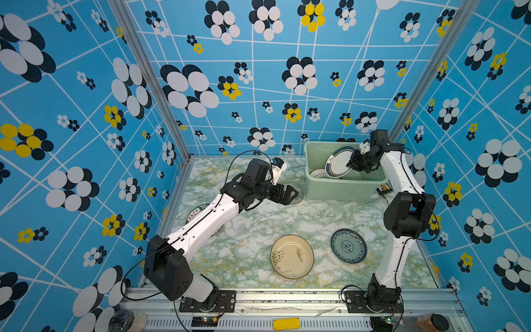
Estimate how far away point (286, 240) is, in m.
0.887
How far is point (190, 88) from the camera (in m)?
0.943
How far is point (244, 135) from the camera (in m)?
1.163
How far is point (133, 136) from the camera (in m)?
0.809
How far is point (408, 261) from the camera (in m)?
0.840
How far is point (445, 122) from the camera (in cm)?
81.6
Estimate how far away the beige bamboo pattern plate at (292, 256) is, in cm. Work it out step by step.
Actual size ≈ 17.6 cm
Opposite edges: (272, 247), (311, 266)
Apparent size = √((311 - 272)² + (266 - 247)²) = 43 px
Focal length ≈ 200 px
Distance from the camera = focal length × actual size / apparent size = 200 × 17.6 / 43 = 81.9 cm
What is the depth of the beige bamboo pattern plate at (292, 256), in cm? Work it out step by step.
Actual size ≈ 17.8 cm
Opposite edges: (282, 276), (302, 236)
Apparent size = √((302 - 282)² + (276 - 236)²) = 45 px
Distance from the camera = focal length × actual size / apparent size = 200 × 17.8 / 45 = 79.1 cm
